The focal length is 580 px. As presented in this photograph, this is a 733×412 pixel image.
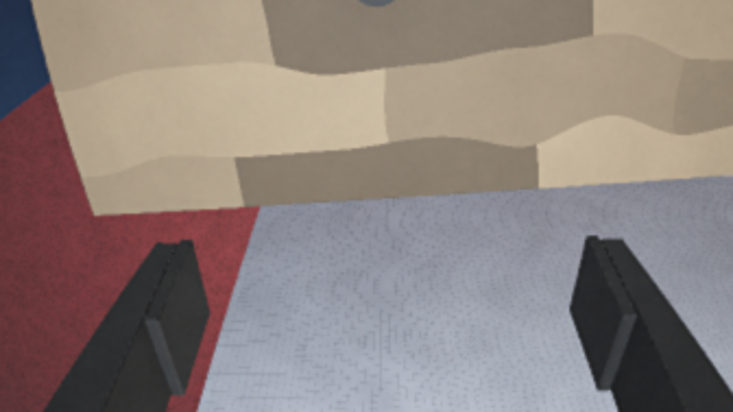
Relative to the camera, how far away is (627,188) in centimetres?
91.2

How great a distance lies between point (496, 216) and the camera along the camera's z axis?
881 millimetres

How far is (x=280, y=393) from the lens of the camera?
2.045ft

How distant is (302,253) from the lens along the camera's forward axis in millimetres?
846

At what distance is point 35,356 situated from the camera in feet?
5.963

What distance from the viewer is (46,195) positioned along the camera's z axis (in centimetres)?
145.3

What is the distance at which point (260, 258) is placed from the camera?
33.26 inches
